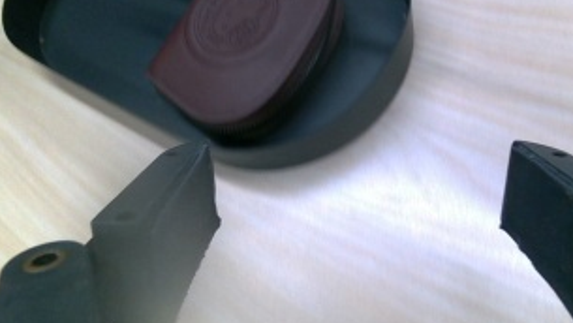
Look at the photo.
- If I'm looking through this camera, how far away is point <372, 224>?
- Approx. 18.3 centimetres.
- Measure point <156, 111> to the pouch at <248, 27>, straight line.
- Approx. 8.1 centimetres.
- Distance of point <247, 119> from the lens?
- Approx. 19.6 centimetres.
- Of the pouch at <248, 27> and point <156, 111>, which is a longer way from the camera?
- Point <156, 111>.
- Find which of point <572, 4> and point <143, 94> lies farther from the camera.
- Point <143, 94>.
